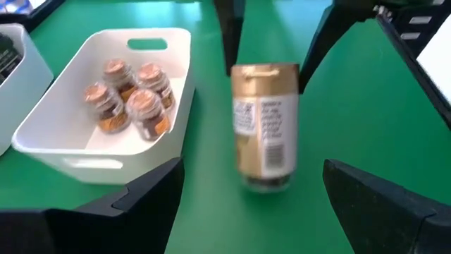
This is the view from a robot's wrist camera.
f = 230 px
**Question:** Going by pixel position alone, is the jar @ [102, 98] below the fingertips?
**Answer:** No.

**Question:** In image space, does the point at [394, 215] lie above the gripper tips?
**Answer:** No.

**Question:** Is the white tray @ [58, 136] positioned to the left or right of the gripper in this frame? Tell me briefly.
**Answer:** I'd say left.

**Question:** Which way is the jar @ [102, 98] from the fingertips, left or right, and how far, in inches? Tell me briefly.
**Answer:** 6.1 in left, more or less.

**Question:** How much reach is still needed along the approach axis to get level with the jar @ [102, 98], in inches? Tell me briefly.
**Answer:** Approx. 6.3 in.

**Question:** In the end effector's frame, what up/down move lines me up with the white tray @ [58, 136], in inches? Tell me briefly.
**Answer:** Move 1.5 in down.

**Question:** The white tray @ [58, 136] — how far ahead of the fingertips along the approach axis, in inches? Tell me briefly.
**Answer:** It's 5.3 in.

